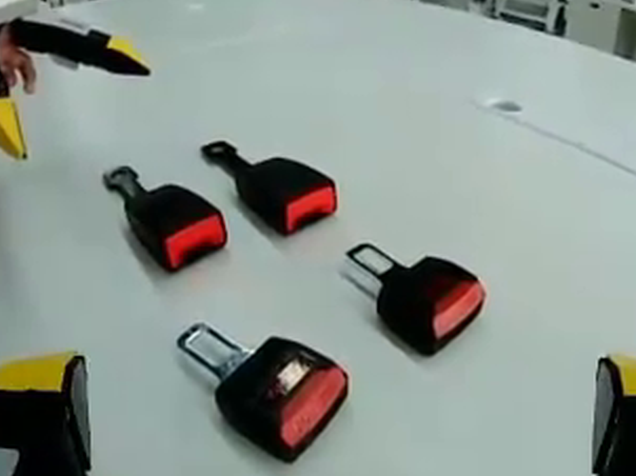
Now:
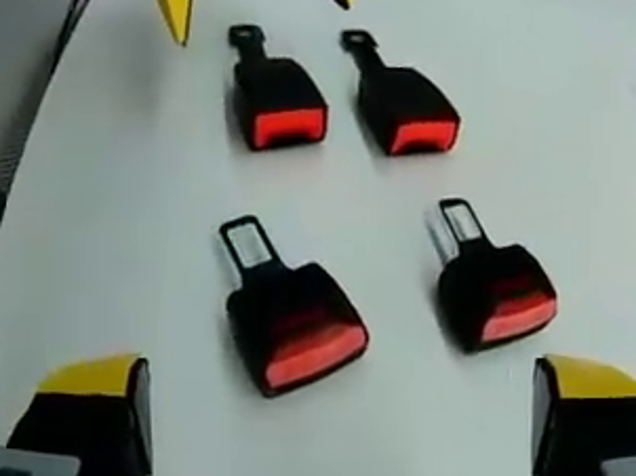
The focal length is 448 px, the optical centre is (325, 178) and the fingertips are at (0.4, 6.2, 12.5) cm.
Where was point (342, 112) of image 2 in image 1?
[232, 213]
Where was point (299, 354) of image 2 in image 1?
[298, 411]
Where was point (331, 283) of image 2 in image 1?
[296, 345]
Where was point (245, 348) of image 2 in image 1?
[246, 430]
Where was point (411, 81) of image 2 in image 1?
[280, 167]
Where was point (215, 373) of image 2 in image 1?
[233, 460]
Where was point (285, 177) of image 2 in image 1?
[208, 284]
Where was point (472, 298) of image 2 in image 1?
[410, 309]
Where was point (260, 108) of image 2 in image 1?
[165, 232]
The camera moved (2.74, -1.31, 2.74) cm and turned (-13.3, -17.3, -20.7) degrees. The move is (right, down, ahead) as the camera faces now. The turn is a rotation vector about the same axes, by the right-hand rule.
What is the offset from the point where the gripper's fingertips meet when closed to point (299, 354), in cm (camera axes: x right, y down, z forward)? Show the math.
In image 1: (298, 411)
Lens distortion: too large to triangulate
Estimated depth ≈ 17.1 cm
Right of the camera ≈ -1.0 cm
Down from the camera ≈ 7.1 cm
From the fingertips = (right, down, depth) − fingertips = (-1.0, 7.1, 17.1) − (0.4, 6.2, 12.5) = (-1.4, 0.9, 4.6) cm
Between the fingers? no
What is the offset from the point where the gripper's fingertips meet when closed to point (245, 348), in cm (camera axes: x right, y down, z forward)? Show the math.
In image 1: (246, 430)
Lens distortion: too large to triangulate
Estimated depth ≈ 18.0 cm
Right of the camera ≈ -3.4 cm
Down from the camera ≈ 7.3 cm
From the fingertips = (right, down, depth) − fingertips = (-3.4, 7.3, 18.0) − (0.4, 6.2, 12.5) = (-3.8, 1.1, 5.5) cm
Between the fingers? no
